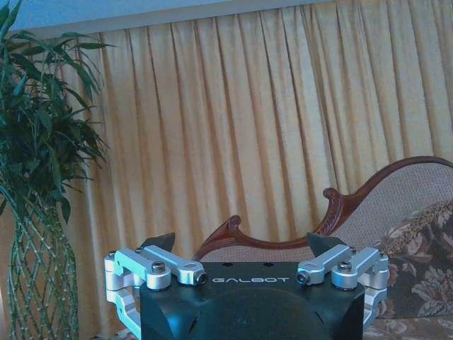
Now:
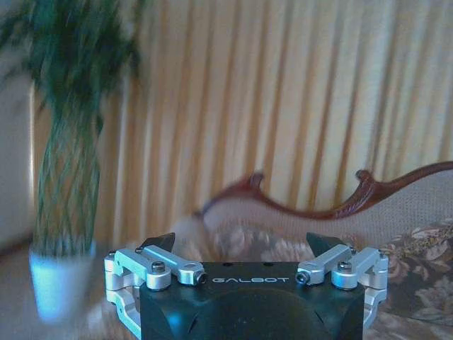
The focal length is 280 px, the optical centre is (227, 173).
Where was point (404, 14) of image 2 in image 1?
[319, 51]
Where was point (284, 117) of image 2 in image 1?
[244, 159]
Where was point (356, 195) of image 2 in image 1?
[330, 213]
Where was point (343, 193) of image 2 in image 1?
[318, 215]
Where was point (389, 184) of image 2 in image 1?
[355, 194]
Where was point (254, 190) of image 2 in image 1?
[234, 233]
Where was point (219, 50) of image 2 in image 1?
[169, 114]
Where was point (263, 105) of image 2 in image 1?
[222, 152]
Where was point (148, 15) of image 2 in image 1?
[96, 98]
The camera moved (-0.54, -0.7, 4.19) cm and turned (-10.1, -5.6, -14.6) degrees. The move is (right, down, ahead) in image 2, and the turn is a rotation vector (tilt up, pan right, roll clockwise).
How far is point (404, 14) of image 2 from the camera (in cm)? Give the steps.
Match in image 1: (319, 51)
Lens distortion: small
Corrected for the turn = (319, 51) rotated by (10.1, 5.6, 14.6) degrees = (400, 16)
Disparity in x = 400 - 404 = -4 px, too small to triangulate
Depth by eye ≈ 180.5 cm
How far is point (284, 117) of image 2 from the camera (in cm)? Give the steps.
Match in image 1: (244, 159)
Lens distortion: small
Corrected for the turn = (244, 159) rotated by (10.1, 5.6, 14.6) degrees = (282, 117)
Disparity in x = 282 - 284 = -2 px, too small to triangulate
Depth by eye ≈ 196.8 cm
